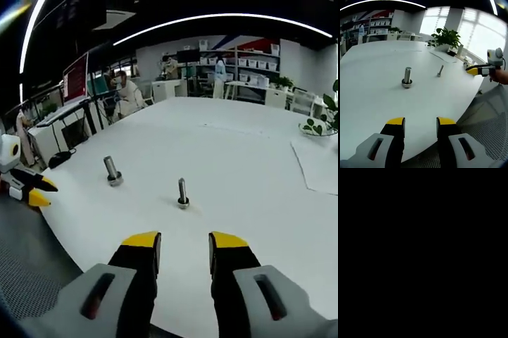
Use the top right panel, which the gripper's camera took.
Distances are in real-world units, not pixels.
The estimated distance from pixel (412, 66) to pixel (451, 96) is 23.6 cm.
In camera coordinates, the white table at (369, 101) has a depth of 16.7 cm.
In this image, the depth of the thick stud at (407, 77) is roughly 22.7 cm.
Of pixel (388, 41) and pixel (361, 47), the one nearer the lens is pixel (361, 47).
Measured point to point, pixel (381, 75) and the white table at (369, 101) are 13.1 cm apart.
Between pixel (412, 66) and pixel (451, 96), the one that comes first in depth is pixel (451, 96).
